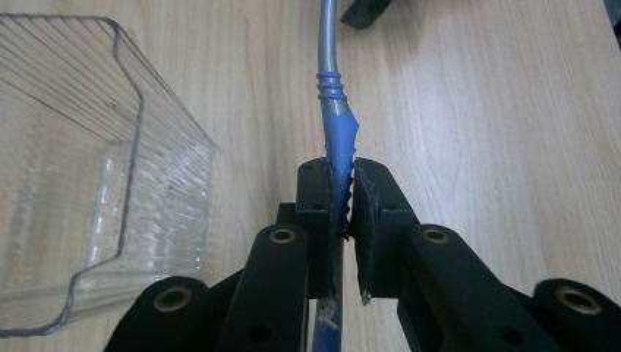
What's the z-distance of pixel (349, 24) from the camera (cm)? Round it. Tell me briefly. In camera coordinates, pixel (349, 24) has a depth of 22cm.
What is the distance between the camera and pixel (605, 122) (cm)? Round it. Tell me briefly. In this image, the depth of pixel (605, 122) is roughly 20cm.
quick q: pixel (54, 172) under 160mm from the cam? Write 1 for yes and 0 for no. 0
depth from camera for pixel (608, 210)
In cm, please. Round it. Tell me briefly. Seen from the camera, pixel (608, 210) lies at a depth of 18cm.
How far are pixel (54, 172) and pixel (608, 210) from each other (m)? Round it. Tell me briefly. The straight-line distance between pixel (54, 172) and pixel (608, 210) is 0.35m.
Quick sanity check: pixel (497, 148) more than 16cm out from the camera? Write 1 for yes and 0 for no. 1
